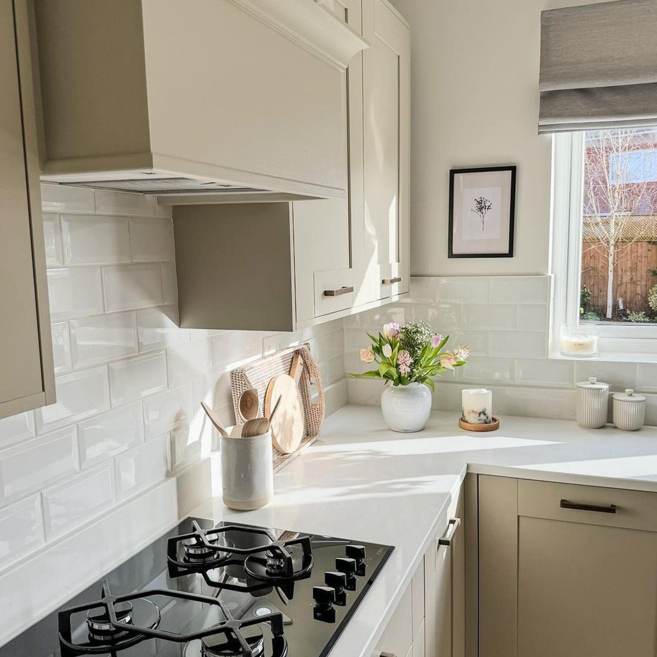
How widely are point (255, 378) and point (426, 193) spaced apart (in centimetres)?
109

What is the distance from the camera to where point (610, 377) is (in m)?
2.46

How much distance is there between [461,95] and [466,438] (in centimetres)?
127

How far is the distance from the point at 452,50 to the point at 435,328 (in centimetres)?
104

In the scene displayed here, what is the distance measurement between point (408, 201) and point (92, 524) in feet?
5.31

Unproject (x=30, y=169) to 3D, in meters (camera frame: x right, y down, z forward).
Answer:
(-0.39, -0.21, 0.89)

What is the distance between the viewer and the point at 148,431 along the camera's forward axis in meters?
1.56

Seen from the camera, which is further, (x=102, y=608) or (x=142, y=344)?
(x=142, y=344)

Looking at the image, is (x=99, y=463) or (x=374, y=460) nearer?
(x=99, y=463)

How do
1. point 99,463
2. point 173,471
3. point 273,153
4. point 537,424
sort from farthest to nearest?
point 537,424, point 173,471, point 99,463, point 273,153

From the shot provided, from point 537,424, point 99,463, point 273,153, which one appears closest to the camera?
point 273,153

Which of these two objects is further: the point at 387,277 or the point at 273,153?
the point at 387,277

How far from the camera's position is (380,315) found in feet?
8.95

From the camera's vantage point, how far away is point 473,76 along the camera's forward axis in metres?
2.50

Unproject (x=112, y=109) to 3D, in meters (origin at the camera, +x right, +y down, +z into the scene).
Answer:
(-0.29, -0.30, 0.92)

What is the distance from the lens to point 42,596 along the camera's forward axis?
127 cm

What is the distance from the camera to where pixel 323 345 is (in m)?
2.58

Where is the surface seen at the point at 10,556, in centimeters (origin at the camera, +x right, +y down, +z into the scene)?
(-57, 41, 120)

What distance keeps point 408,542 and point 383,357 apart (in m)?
0.91

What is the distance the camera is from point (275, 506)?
1.75 m

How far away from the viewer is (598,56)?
7.48ft

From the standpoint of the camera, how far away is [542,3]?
238 centimetres

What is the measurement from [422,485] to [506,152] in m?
1.31
